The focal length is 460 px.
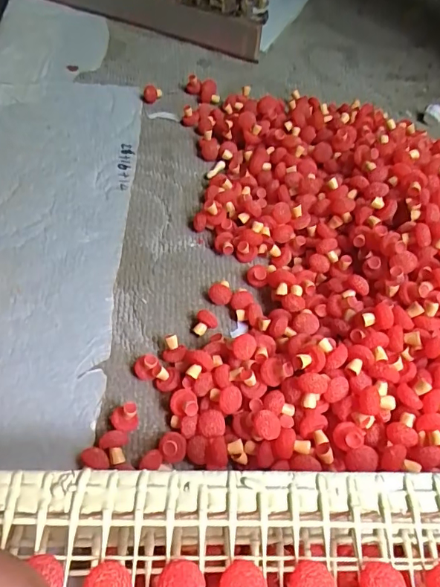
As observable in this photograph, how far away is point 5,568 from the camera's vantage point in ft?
0.539

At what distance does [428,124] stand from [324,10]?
1.003 ft

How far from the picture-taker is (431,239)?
404 millimetres

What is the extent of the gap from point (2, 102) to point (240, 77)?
0.332 metres

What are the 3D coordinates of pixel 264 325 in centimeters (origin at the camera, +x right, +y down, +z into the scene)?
(4.0, 2.9, 41.6)

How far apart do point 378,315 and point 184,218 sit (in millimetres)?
236

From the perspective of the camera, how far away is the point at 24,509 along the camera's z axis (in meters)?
0.229

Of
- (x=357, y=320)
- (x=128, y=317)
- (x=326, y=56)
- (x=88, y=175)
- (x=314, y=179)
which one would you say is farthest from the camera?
(x=326, y=56)

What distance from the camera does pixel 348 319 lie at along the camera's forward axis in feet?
1.302

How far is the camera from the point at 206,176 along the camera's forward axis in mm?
539

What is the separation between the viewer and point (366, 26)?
751mm

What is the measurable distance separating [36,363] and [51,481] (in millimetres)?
180

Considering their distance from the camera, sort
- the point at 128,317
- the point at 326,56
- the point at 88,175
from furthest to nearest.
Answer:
the point at 326,56
the point at 88,175
the point at 128,317

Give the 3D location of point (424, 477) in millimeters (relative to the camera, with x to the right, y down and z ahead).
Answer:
(112, 101, 251)

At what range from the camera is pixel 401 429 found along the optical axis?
330 millimetres

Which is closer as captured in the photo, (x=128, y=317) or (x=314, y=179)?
(x=128, y=317)

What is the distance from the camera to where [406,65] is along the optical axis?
692mm

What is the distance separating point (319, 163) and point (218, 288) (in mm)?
191

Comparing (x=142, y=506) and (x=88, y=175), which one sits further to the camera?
(x=88, y=175)

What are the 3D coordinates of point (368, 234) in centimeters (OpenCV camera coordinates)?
(13.9, -5.5, 43.1)

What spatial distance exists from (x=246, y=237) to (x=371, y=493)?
0.273m

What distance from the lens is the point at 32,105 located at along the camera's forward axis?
0.598 m

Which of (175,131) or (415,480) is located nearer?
(415,480)
